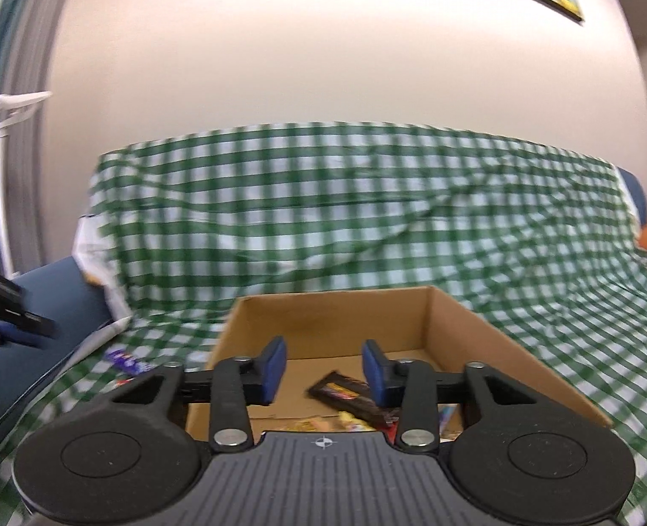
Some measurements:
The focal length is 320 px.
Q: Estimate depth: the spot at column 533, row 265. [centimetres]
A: 67.1
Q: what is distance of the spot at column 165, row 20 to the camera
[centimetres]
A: 67.8
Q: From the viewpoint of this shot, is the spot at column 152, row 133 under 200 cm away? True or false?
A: true
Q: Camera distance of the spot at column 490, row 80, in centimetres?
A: 76.9
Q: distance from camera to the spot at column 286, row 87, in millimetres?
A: 737
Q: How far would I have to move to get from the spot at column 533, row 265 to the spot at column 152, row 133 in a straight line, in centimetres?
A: 106.9
